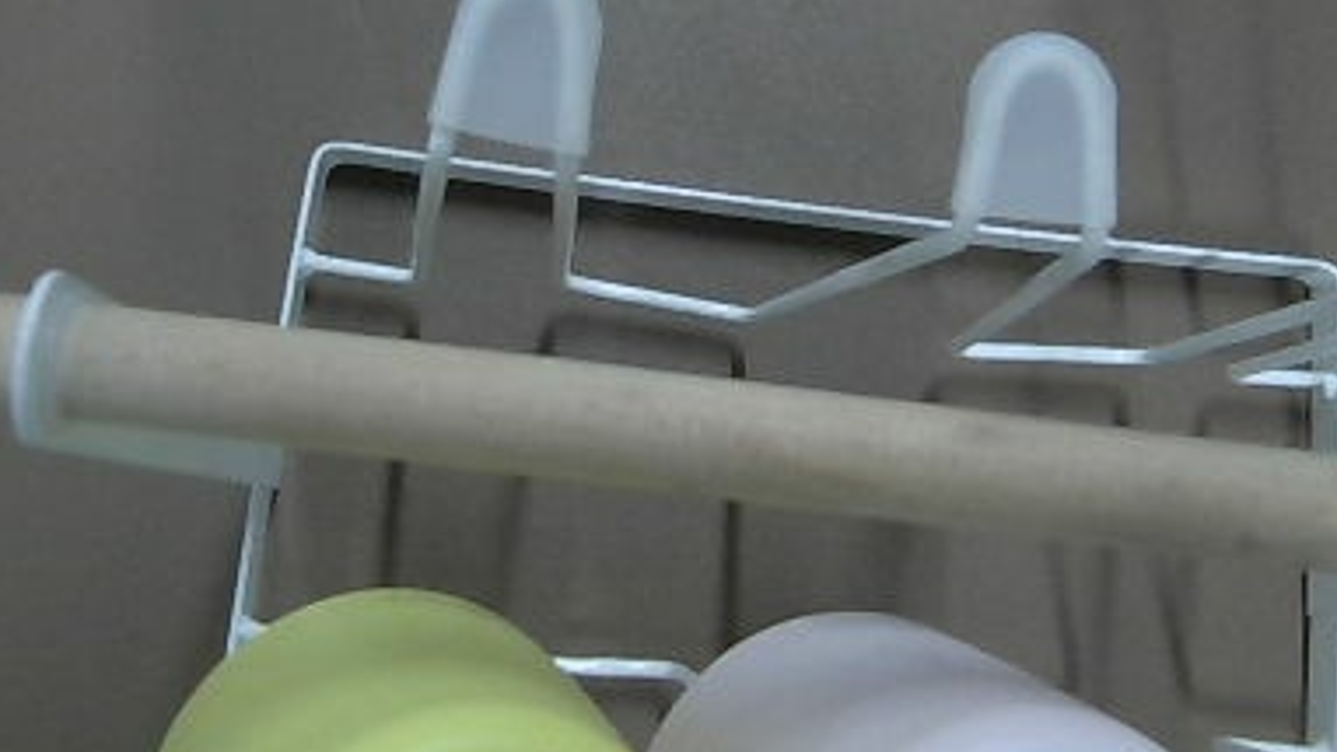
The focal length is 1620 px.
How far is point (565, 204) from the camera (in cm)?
36.0
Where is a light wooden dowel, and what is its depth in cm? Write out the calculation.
Pixel: (610, 424)
Edge pixels: (891, 521), (906, 403)
Apparent size = √((906 - 891)² + (521 - 403)²) = 119 px
Real size ≈ 1.3 cm
Depth = focal length · real size / apparent size = 1620 · 1.3 / 119 = 17.7 cm
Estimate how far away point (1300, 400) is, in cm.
35.9
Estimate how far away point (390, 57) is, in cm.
37.1
